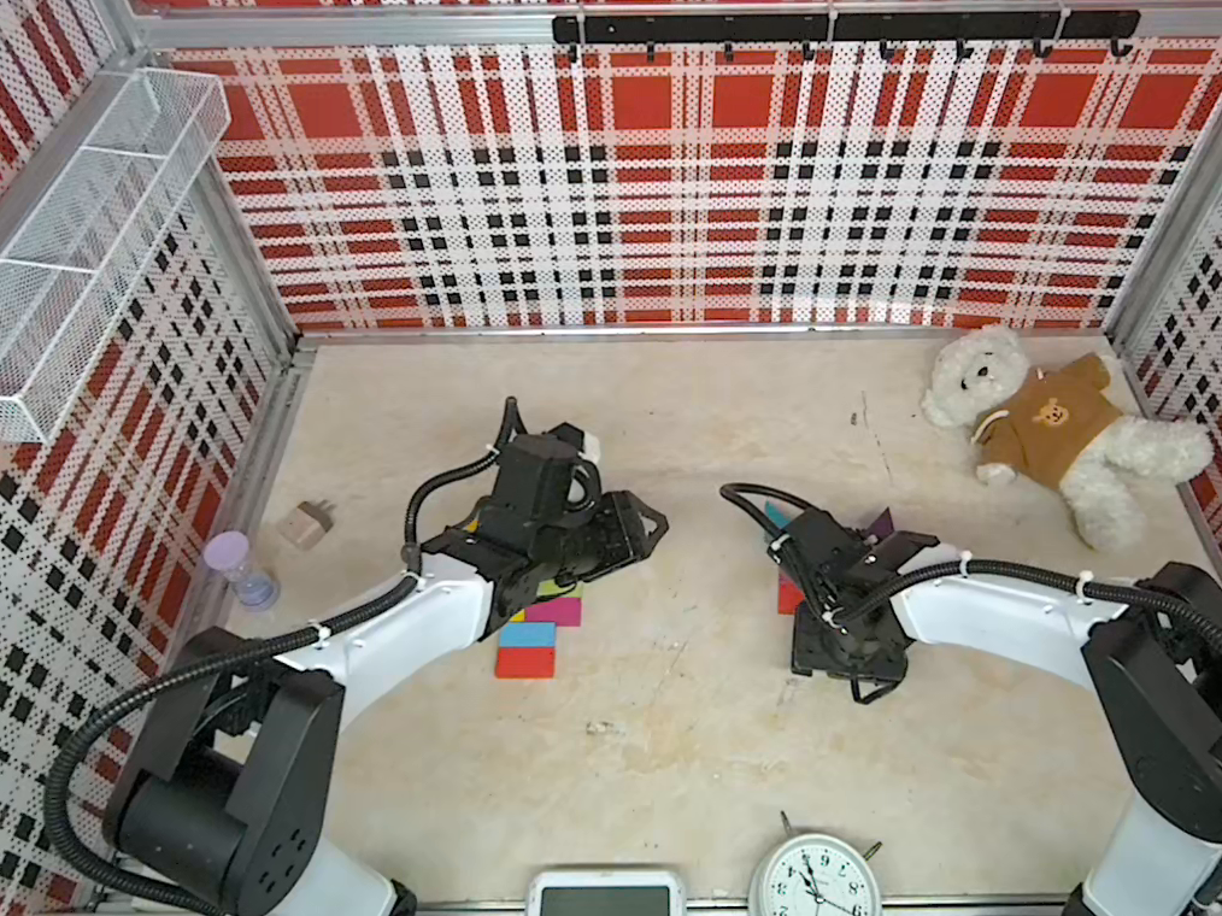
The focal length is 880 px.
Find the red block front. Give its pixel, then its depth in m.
(509, 663), 0.915 m
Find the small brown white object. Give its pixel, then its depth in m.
(306, 524), 1.015 m
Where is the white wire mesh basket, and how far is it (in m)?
(11, 357), 0.702 m
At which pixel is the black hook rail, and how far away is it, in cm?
(570, 33), 89.9 cm
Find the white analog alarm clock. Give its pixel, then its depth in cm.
(815, 897), 74.6 cm
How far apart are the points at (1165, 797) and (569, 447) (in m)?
0.479
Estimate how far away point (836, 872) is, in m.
0.763
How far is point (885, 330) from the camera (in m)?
1.301
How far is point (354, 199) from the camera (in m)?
1.110
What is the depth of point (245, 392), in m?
1.196
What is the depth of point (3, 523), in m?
0.752
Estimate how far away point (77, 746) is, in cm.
42.5
